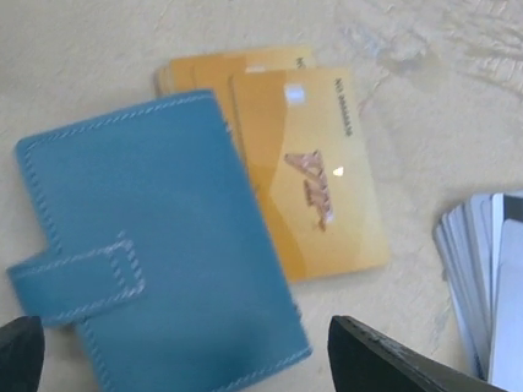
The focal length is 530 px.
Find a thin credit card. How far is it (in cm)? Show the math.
Position in the image: (294, 104)
Edge pixels: (287, 71), (332, 273)
Span in pixels = sqrt((332 - 287)^2 + (273 - 71)^2) = 207 px
True span ≈ 8.5 cm
Depth = focal length * true span / span in pixels = 530 * 8.5 / 207 = 21.8 cm
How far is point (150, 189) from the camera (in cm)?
17.9
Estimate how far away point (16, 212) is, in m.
0.196
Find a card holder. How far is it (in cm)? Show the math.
Position in the image: (157, 270)
Edge pixels: (24, 308), (261, 219)
Span in pixels = sqrt((261 - 24)^2 + (308 - 219)^2) = 253 px
True span ≈ 8.5 cm
Depth = focal length * true span / span in pixels = 530 * 8.5 / 253 = 17.8 cm
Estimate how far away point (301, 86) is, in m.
0.220
